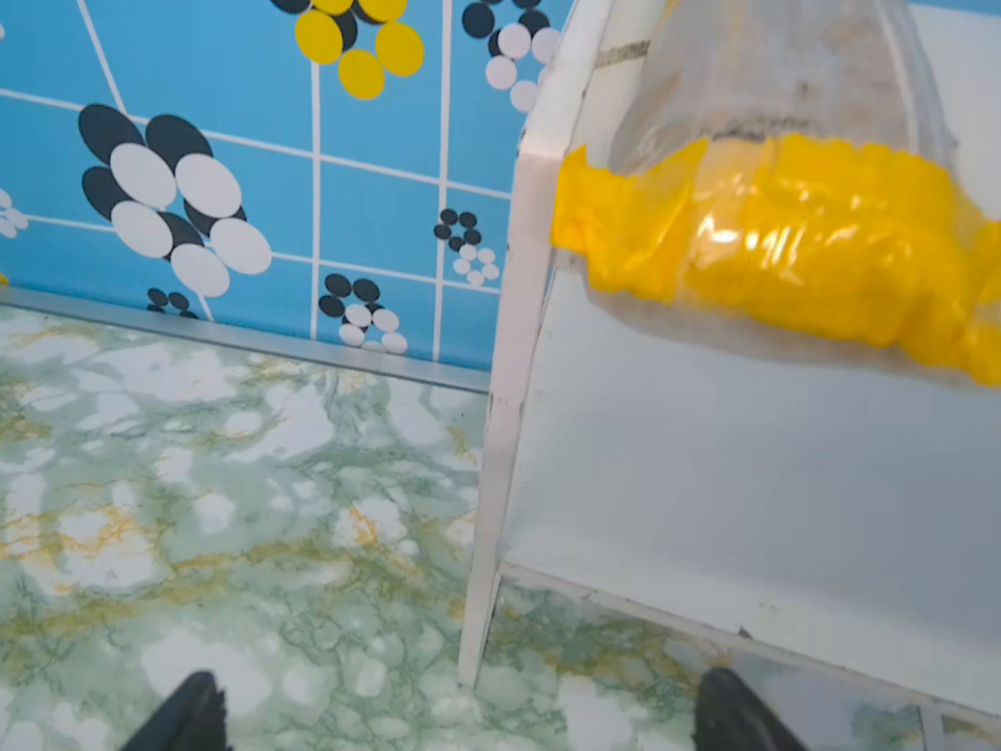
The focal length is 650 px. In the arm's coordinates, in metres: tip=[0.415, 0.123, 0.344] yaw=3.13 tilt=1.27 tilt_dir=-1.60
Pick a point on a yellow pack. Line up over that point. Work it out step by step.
Yellow pack: pixel (785, 174)
Where the gripper would land: below the image
Error right in the image ~ 0.058 m
Error up in the image ~ 0.070 m
Image right, in the arm's axes = (cos(yaw), sin(yaw)) = (cos(3.13), sin(3.13)) = (-1.000, 0.012)
Image up, in the arm's axes = (-sin(yaw), cos(yaw)) = (-0.012, -1.000)
Move = error right * image right + error up * image up = 0.058 * (-1.000, 0.012) + 0.070 * (-0.012, -1.000) = (-0.059, -0.069) m
Goal = tip + move = (0.415, 0.123) + (-0.059, -0.069) = (0.356, 0.054) m
Distance to move = sqrt((-0.059)**2 + (-0.069)**2) = 0.091 m
Lined up before the move (within 0.02 m)? 0.091 >= 0.02, so no
